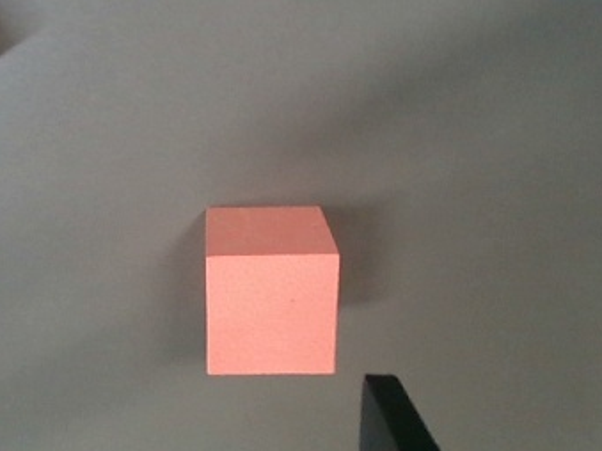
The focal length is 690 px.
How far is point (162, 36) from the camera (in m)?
0.341
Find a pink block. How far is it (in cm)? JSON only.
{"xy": [270, 256], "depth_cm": 30.4}
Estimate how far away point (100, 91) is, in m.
0.348
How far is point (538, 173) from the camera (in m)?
0.355
